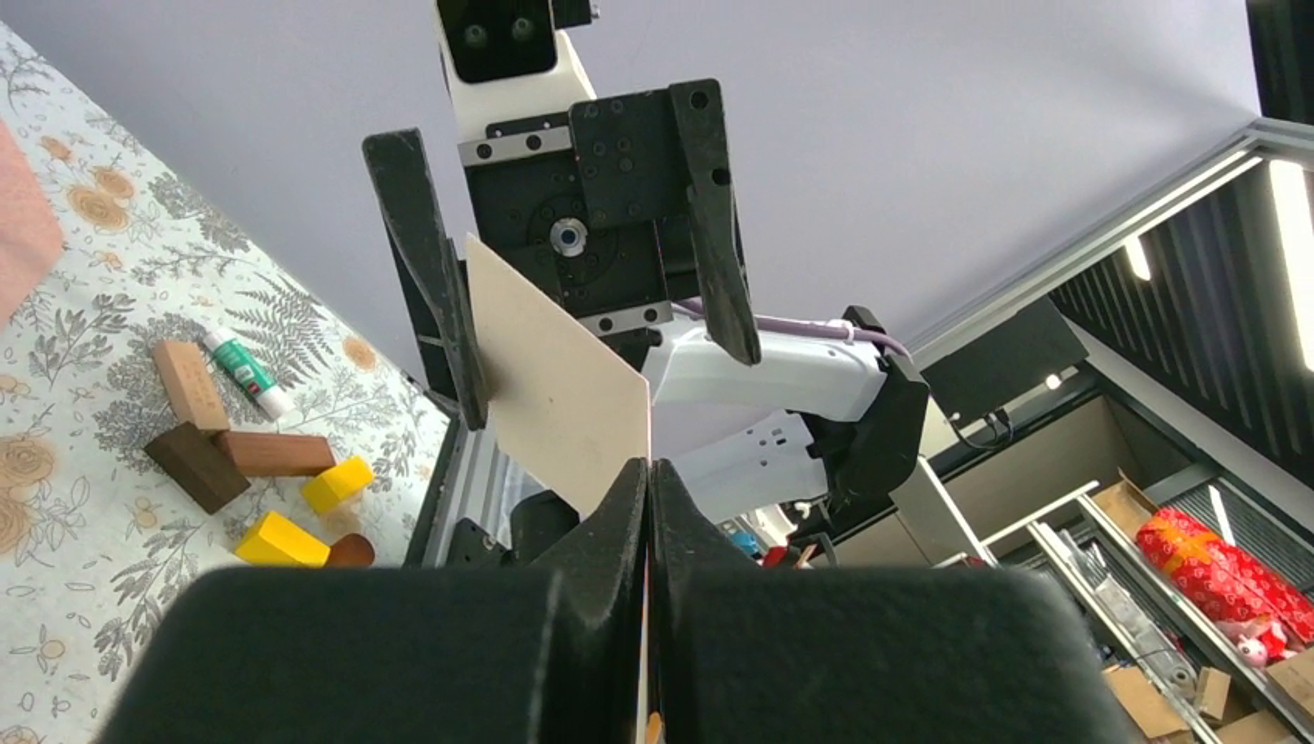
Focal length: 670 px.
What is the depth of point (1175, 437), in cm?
344.2
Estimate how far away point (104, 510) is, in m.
0.38
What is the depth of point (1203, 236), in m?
2.75
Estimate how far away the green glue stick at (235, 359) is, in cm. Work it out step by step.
Actual size ≈ 9.3 cm
Edge pixels: (209, 329), (284, 414)
Size in pixels = √((284 − 209)² + (414 − 329)²) = 113 px
Depth = focal length × actual size / size in pixels = 670 × 9.3 / 113 = 55.1 cm
